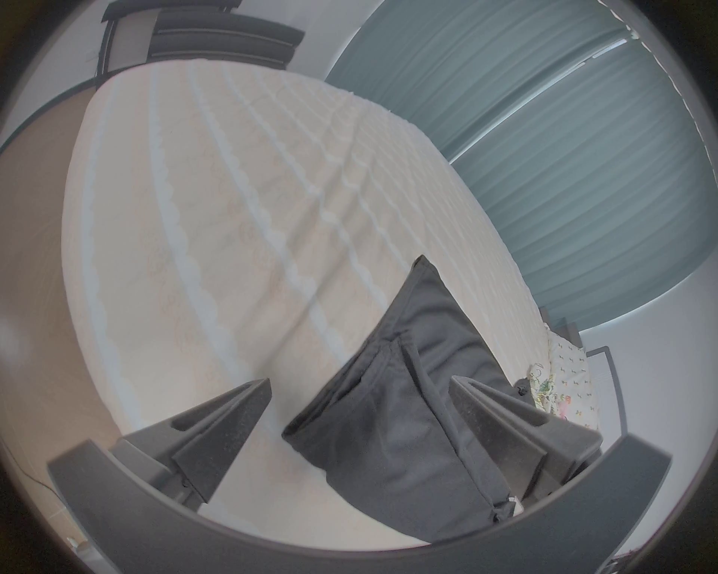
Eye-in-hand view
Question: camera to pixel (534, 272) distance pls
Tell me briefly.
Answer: Roughly 47.8 inches.

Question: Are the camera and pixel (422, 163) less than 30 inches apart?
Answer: Yes.

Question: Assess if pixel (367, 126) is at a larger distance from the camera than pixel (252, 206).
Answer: Yes.

